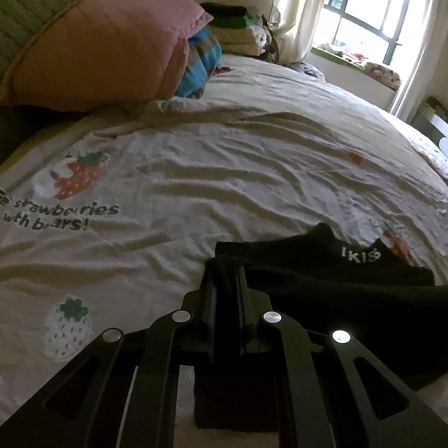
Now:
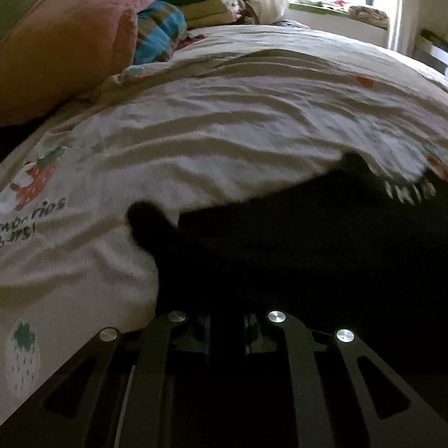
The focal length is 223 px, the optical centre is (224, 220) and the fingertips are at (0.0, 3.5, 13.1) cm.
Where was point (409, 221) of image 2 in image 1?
[348, 274]
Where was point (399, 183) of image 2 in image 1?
[353, 247]
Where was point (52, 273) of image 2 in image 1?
[110, 264]
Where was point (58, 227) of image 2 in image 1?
[113, 230]
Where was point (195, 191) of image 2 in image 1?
[222, 230]
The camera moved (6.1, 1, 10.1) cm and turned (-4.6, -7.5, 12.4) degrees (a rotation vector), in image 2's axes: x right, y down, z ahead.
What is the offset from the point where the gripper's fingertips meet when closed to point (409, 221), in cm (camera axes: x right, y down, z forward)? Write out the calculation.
Same point in image 1: (348, 274)
Lens distortion: too large to triangulate
Depth by eye ≈ 13.8 cm
Right of the camera ≈ 15.4 cm
Down from the camera ≈ 0.1 cm
From the fingertips = (right, down, depth) - fingertips = (15.4, 0.1, 13.8) - (0.0, 3.5, 13.1) = (15.4, -3.4, 0.7) cm
Between the fingers? no
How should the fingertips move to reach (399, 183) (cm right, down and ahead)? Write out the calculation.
Same point in image 1: (353, 247)
Lens distortion: too large to triangulate
Depth by eye ≈ 17.4 cm
Right of the camera ≈ 17.8 cm
Down from the camera ≈ -3.8 cm
From the fingertips = (right, down, depth) - fingertips = (17.8, -3.8, 17.4) - (0.0, 3.5, 13.1) = (17.8, -7.3, 4.3) cm
Between the fingers? no
